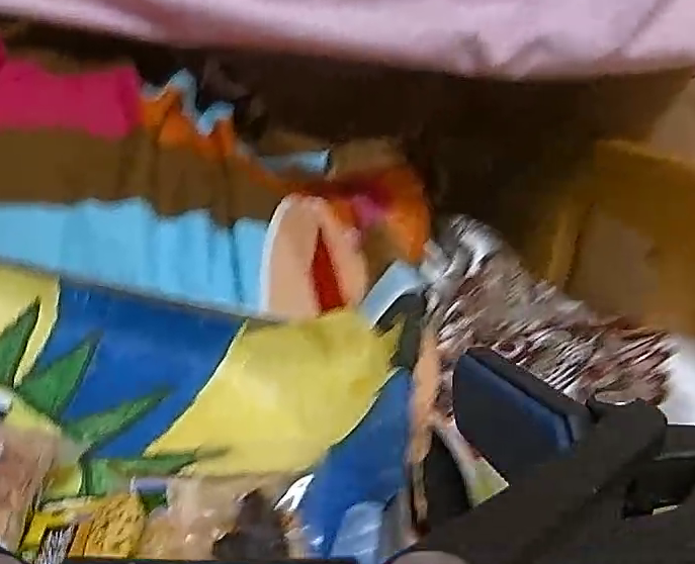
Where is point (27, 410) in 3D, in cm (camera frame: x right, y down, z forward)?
(-14.5, 6.3, 32.6)

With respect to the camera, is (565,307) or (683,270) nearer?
(683,270)

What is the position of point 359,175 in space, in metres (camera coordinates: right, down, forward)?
(0.009, -0.077, 0.548)

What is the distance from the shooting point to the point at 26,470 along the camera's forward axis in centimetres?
26.1

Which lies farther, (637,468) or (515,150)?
(515,150)

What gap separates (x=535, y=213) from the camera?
639 mm

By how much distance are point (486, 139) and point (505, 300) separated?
0.921 ft

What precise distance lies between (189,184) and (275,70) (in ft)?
0.733

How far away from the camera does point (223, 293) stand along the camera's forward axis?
42.3cm

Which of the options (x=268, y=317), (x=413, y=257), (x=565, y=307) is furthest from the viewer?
(x=565, y=307)

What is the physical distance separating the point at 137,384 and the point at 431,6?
0.330 metres

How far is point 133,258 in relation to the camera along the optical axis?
1.336ft

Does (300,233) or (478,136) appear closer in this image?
(300,233)

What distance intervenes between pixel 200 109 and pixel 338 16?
12.9 centimetres

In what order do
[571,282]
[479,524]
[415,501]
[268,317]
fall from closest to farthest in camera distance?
[479,524], [415,501], [268,317], [571,282]

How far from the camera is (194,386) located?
369mm

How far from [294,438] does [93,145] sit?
23.2 cm

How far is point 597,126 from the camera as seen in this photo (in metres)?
0.569

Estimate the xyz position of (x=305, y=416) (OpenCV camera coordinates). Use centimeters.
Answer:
(-1.9, 6.4, 35.7)

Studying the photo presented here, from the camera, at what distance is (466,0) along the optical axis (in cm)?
50.7

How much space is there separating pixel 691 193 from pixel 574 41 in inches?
5.41

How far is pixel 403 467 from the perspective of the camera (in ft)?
0.979

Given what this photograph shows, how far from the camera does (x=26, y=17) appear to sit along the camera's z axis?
0.508 metres
